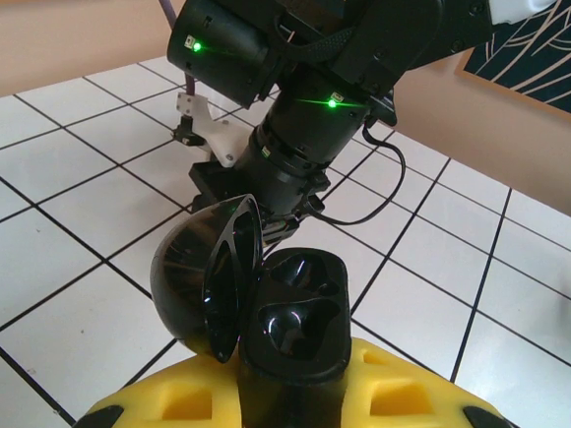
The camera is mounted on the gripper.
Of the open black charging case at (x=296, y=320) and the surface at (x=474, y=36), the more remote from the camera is the surface at (x=474, y=36).
